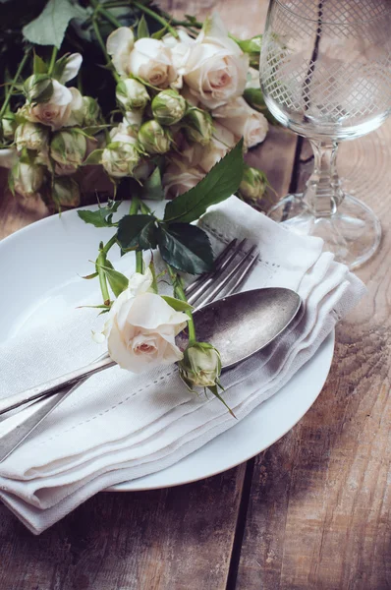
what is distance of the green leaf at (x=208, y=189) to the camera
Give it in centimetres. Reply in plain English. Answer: Approximately 59.7 cm.
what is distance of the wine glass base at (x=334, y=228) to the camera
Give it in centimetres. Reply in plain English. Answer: Approximately 67.6 cm.
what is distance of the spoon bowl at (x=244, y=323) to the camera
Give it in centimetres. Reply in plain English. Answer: Approximately 56.3 cm.
